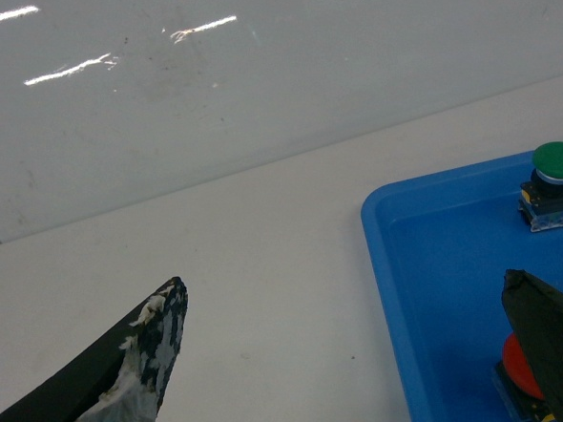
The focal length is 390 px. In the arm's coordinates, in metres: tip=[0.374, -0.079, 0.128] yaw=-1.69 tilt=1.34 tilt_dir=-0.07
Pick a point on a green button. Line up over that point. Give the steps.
Green button: pixel (560, 159)
Going straight down, the gripper lands: below the picture
Gap right in the picture ≈ 0.153 m
Gap up in the picture ≈ 0.173 m
Picture right, in the arm's axes = (cos(yaw), sin(yaw)) = (cos(-1.69), sin(-1.69)) = (-0.119, -0.993)
Picture up, in the arm's axes = (-sin(yaw), cos(yaw)) = (0.993, -0.119)
Move = gap right × picture right + gap up × picture up = 0.153 × (-0.119, -0.993) + 0.173 × (0.993, -0.119) = (0.154, -0.173) m
Goal = tip + move = (0.374, -0.079) + (0.154, -0.173) = (0.528, -0.252) m
Distance to move = √(0.154² + (-0.173)²) = 0.232 m
Lined up before moving (within 0.02 m)? 0.232 ≥ 0.02, so no
